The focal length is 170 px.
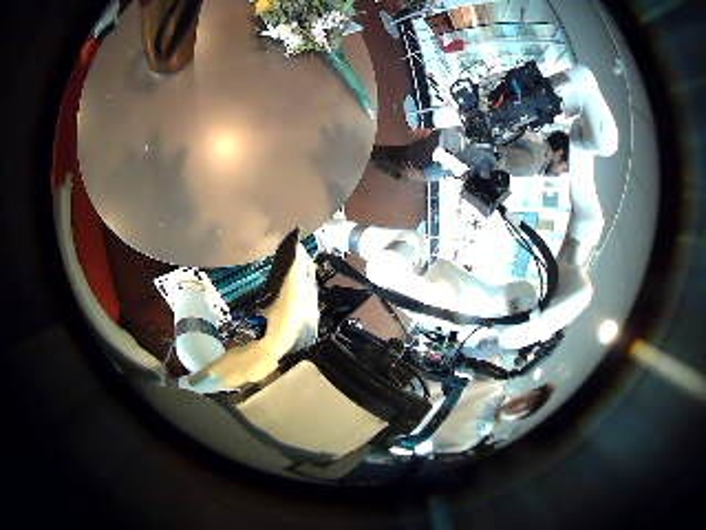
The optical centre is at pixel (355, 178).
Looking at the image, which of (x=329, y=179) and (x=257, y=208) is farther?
(x=329, y=179)

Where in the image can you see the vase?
[173, 27]

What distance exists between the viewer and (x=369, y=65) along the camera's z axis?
565 mm

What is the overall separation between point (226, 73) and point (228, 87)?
0.031 metres

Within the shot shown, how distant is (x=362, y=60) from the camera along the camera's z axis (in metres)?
0.538

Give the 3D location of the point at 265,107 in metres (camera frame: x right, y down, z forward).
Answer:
(-0.192, -0.155, 0.313)

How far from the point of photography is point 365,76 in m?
0.547

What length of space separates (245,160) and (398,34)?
3.547 meters

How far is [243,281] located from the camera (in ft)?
1.069

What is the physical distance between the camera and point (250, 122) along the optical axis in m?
0.291

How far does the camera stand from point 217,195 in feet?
0.813

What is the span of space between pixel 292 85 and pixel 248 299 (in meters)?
0.561

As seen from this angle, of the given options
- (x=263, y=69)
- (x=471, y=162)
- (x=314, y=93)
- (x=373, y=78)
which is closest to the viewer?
(x=471, y=162)

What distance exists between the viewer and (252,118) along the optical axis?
0.294 metres

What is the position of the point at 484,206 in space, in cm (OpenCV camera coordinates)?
(18.0, 3.8, 19.6)

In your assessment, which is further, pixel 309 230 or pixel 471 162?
pixel 309 230

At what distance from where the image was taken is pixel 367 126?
0.563m

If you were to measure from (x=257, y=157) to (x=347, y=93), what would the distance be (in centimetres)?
33.9

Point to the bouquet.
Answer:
[309,27]
